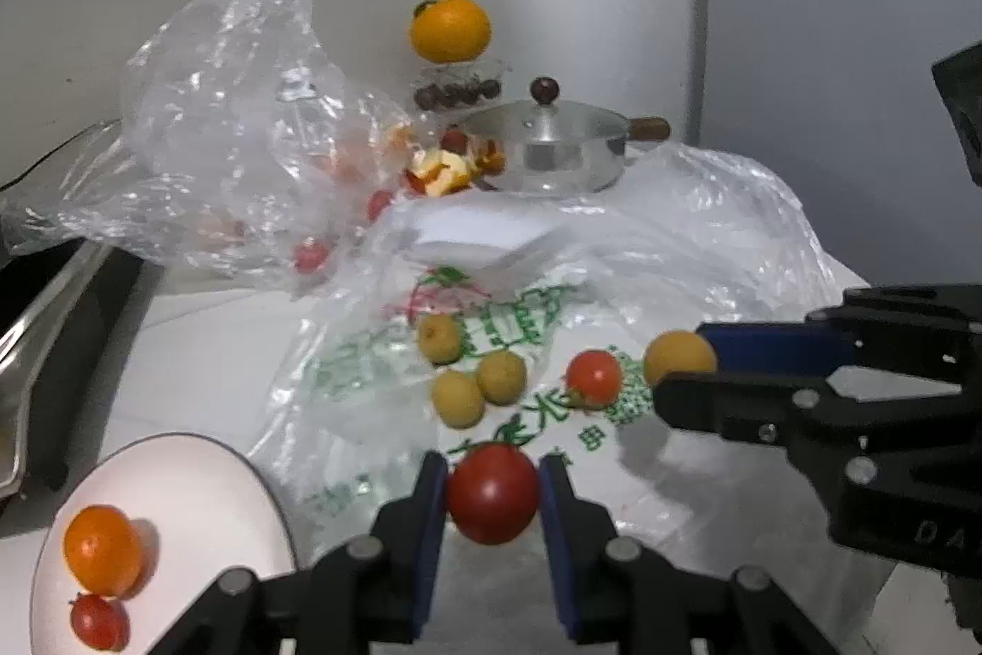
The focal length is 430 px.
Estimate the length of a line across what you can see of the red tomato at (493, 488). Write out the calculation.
Physical span ≈ 2.8 cm
Endpoints: (493, 442), (493, 545)
Span in pixels = 545 − 442 = 103 px
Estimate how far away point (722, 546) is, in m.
0.150
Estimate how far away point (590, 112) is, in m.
0.375
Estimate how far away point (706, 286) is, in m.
0.223
